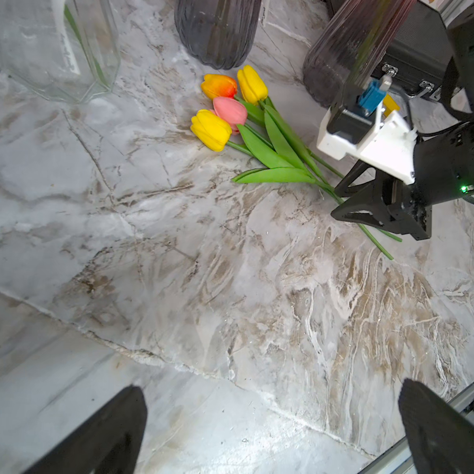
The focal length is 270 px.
<question>What's the approach distance from the fingertips to the yellow tulip at (x=213, y=130)? Roughly is fine. Tell me briefly.</question>
<answer>Roughly 256 mm ahead of the tips.</answer>
<question>TCP to the pink tulip at (x=228, y=109), side/vertical/depth components? Roughly is fine. Tell me briefly.</question>
<answer>Approximately 50 mm to the left, 82 mm up and 276 mm forward.</answer>
<question>do i go right to grab the yellow tulip at (x=213, y=130)?</question>
<answer>no</answer>
